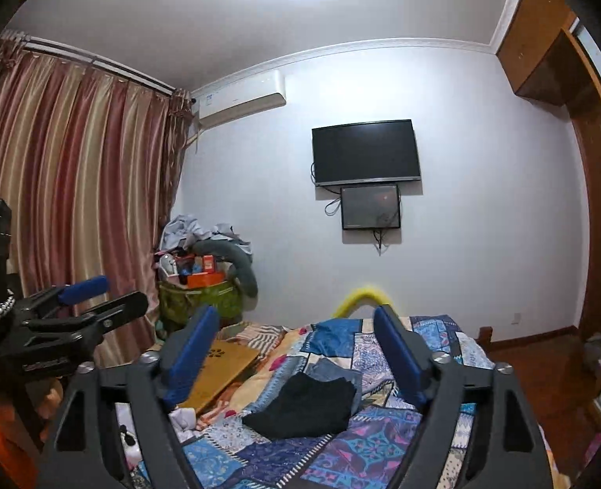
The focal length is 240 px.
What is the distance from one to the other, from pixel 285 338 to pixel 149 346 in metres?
1.168

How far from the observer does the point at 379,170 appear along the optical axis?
1.489 meters

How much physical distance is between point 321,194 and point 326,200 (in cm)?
5.7

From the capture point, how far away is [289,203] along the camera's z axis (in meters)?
1.794

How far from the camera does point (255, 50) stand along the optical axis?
1.536 meters

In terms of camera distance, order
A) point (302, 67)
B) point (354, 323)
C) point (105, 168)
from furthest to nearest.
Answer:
point (302, 67), point (105, 168), point (354, 323)

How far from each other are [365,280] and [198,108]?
2.218 metres

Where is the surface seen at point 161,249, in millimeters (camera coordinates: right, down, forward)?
(-1166, 44, 1797)

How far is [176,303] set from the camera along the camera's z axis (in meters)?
1.629

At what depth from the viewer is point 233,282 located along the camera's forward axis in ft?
6.016

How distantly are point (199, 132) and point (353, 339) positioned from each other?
2214mm

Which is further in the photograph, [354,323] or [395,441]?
[354,323]

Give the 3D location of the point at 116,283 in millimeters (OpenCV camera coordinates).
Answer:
(-1278, 271, 1321)

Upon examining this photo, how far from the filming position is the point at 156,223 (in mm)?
1796

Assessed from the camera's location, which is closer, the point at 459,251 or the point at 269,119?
the point at 459,251

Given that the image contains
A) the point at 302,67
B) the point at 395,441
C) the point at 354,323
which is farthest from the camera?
the point at 302,67

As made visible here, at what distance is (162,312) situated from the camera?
5.479 ft

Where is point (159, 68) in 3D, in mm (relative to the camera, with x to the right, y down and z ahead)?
(-1233, -1571, 1455)

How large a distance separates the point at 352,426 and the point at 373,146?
1.552 m

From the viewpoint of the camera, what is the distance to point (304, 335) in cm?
98.6

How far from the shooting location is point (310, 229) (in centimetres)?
175.7

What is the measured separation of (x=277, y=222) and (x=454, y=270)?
1.350 metres

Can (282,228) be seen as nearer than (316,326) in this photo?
No
